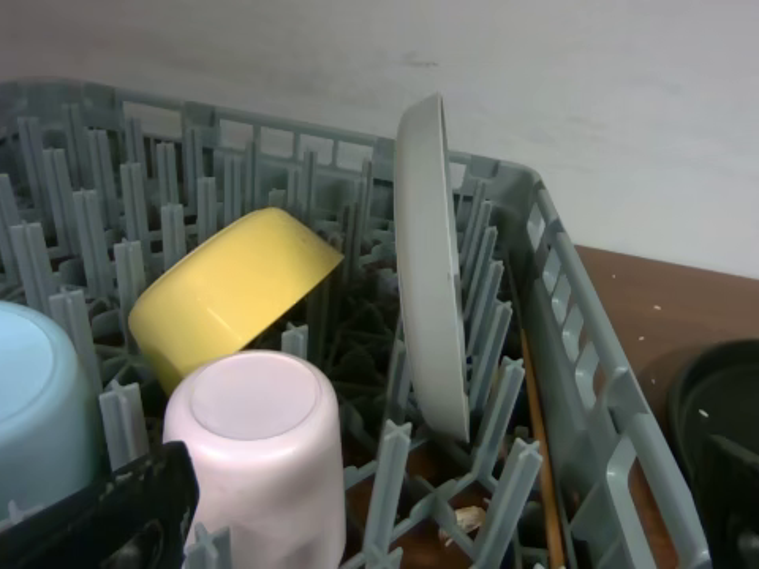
Is the light-blue cup right of the gripper or left of it?
left
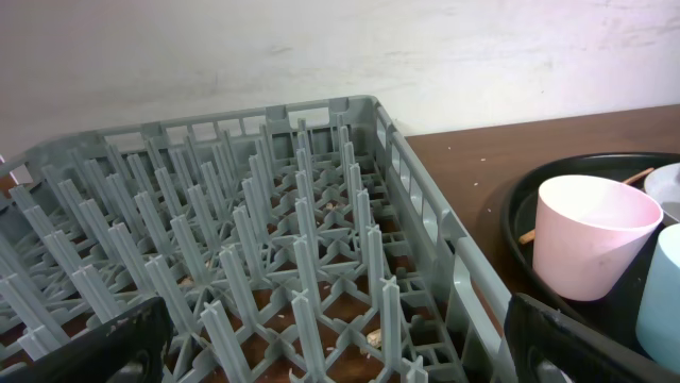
Is the pink cup at <598, 253> right of the gripper or left of it?
right
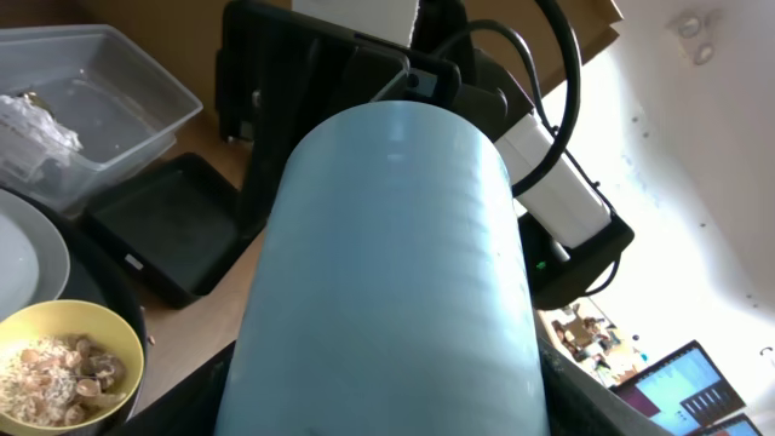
Is the yellow bowl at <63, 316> right of the gripper or left of it?
left
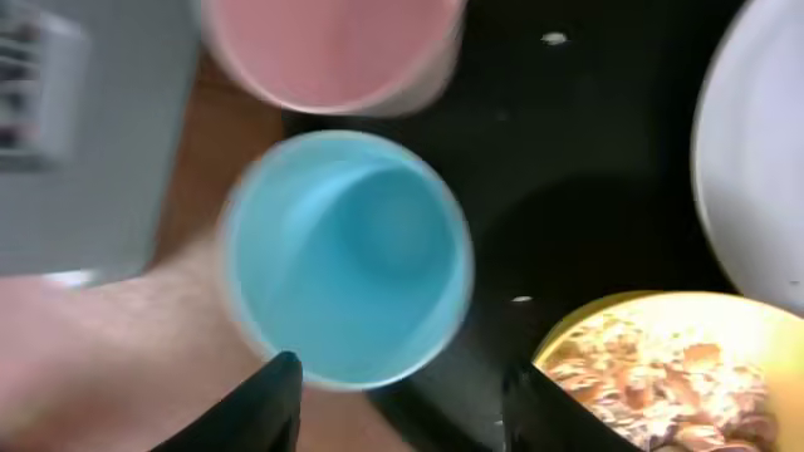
Is the yellow bowl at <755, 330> right of the gripper or left of it?
right
